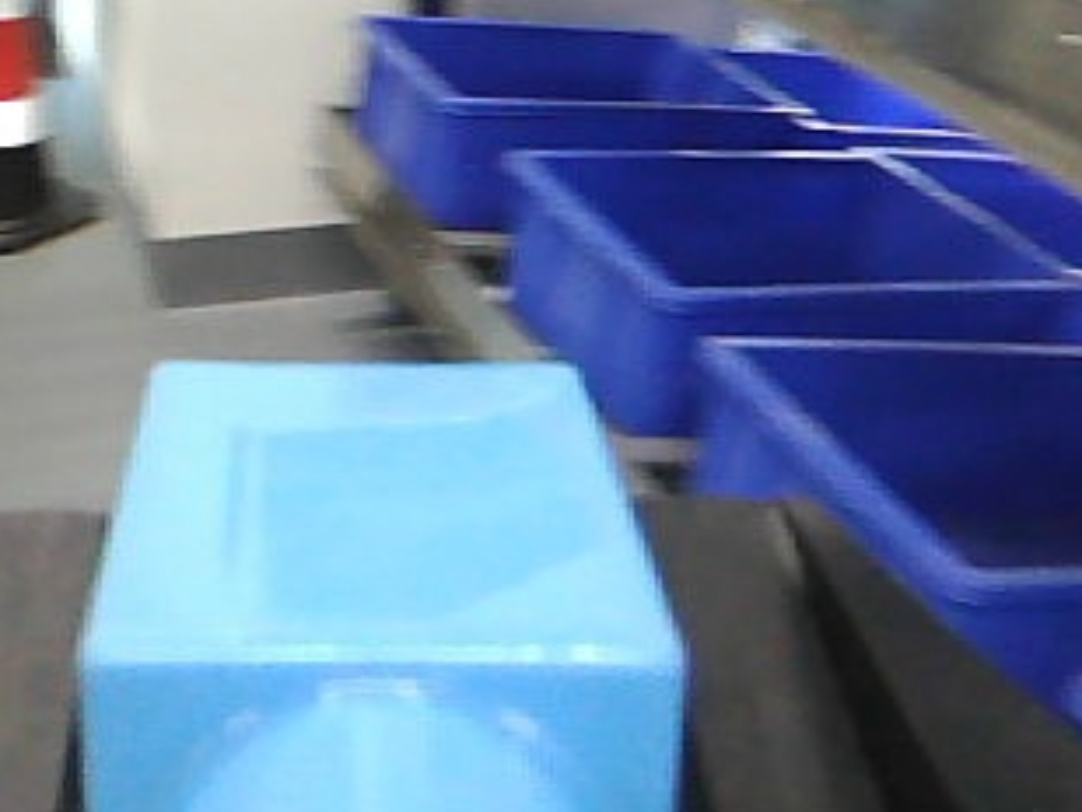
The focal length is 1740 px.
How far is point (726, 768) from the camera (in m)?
0.09
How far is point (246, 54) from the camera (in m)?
2.49
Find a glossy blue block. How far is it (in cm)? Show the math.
Position in the image: (386, 673)
Edges: (82, 712), (681, 712)
Apparent size = 681 − 82 = 599 px
Real size ≈ 3.0 cm
Distance = focal length × real size / apparent size = 1740 × 3.0 / 599 = 8.7 cm
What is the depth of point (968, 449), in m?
1.31
